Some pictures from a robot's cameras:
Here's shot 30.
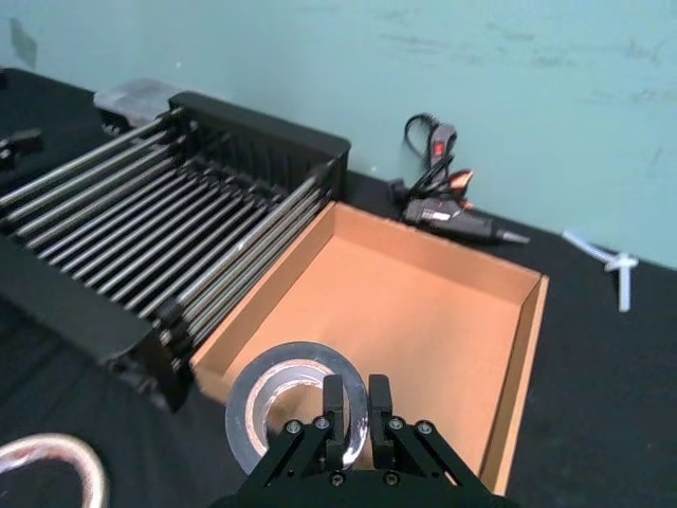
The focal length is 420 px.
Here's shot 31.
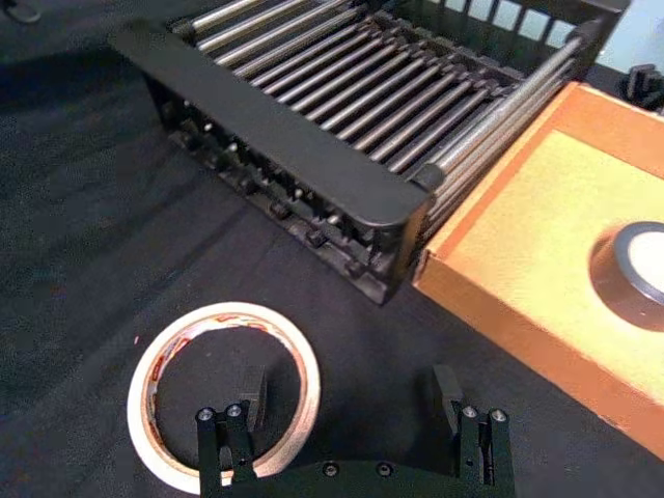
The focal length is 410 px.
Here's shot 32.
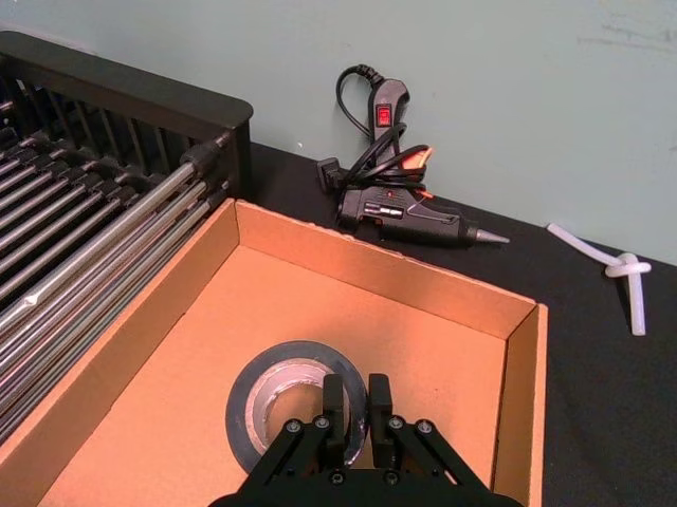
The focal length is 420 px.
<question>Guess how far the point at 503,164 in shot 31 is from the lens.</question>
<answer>Somewhere near 9.8 in.</answer>
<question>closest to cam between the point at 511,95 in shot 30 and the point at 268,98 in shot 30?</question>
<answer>Looks like the point at 511,95 in shot 30.</answer>
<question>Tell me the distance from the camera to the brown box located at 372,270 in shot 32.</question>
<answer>10.3 in, roughly.</answer>
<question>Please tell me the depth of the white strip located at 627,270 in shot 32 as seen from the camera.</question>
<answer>Around 11.2 in.</answer>
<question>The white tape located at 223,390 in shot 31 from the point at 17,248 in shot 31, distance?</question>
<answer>About 6.7 in apart.</answer>
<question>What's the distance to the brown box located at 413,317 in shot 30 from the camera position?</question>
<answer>13.9 in.</answer>
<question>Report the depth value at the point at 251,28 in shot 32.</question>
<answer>Its depth is about 12.3 in.</answer>
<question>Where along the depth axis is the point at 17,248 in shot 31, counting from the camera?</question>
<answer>10.2 in or so.</answer>
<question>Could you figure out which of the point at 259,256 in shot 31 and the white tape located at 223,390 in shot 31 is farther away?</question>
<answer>The point at 259,256 in shot 31, by depth.</answer>
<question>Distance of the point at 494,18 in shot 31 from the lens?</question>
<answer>Around 12.7 in.</answer>
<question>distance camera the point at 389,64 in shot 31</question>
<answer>I'd say 13.9 in.</answer>
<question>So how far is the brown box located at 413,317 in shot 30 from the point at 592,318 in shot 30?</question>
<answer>Roughly 6.2 in in a straight line.</answer>
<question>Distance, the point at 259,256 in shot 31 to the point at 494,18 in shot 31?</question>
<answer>Roughly 10.4 in in a straight line.</answer>
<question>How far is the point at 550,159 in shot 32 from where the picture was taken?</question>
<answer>Estimated at 11.6 in.</answer>
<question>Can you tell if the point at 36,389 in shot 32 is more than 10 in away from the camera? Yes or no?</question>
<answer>No.</answer>
